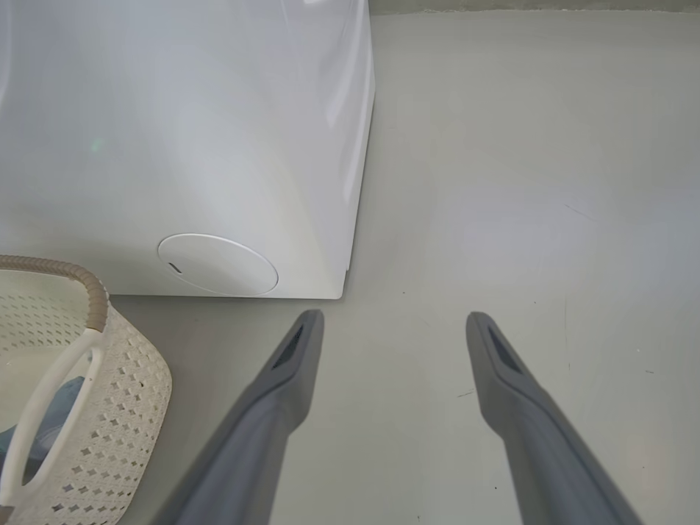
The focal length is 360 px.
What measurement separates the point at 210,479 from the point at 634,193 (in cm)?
51.5

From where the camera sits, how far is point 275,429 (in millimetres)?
64

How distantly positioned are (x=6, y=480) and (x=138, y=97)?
208mm

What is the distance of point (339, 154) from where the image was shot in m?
0.324

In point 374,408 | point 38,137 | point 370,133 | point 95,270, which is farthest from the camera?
point 370,133

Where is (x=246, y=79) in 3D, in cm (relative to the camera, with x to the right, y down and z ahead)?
(-5.0, -8.9, 17.8)

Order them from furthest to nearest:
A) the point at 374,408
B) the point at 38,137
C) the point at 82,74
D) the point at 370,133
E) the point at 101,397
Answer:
the point at 370,133 > the point at 374,408 > the point at 101,397 > the point at 38,137 > the point at 82,74

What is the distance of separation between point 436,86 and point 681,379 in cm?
51.0

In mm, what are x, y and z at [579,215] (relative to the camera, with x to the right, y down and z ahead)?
(265, -55, 394)

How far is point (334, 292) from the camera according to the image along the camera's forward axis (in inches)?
13.66

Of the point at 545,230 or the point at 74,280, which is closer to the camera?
the point at 74,280

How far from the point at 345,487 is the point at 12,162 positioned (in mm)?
332

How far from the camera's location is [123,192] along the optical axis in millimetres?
258

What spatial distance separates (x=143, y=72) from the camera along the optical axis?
18.1cm

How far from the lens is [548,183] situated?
1.405 feet

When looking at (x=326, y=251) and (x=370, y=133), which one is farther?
(x=370, y=133)

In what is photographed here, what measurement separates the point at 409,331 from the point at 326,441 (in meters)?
0.123

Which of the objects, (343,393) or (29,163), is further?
(343,393)

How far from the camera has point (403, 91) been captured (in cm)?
57.7

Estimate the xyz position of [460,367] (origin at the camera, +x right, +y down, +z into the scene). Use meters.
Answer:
(0.101, 0.096, 0.322)

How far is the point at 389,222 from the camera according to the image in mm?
428

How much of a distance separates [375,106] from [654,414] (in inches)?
20.39

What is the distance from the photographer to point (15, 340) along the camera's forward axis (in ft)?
1.262
